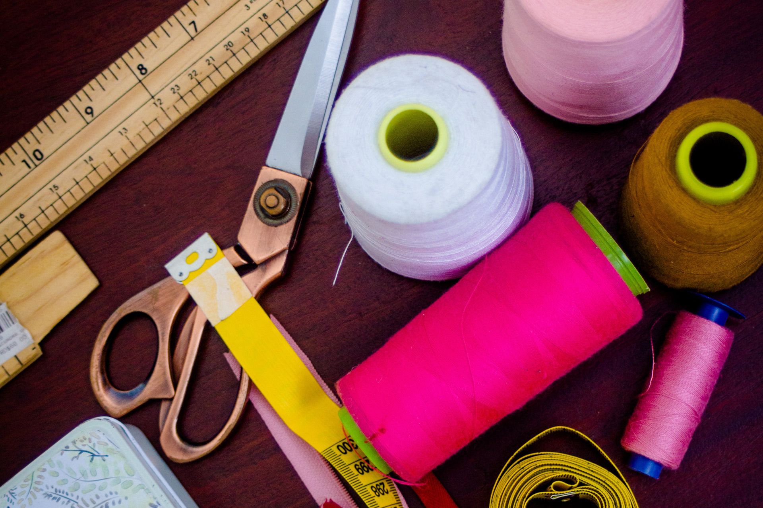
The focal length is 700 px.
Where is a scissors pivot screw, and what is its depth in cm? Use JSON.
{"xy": [275, 202], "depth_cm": 27.5}
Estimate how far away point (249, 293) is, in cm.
27.8
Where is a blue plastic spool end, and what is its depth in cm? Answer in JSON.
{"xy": [714, 309], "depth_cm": 25.4}
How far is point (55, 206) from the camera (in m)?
0.296
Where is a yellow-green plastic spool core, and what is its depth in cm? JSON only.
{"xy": [610, 249], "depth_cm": 23.7}
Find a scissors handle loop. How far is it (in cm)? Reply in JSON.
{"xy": [181, 389], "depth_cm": 28.1}
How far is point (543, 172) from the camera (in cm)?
27.6
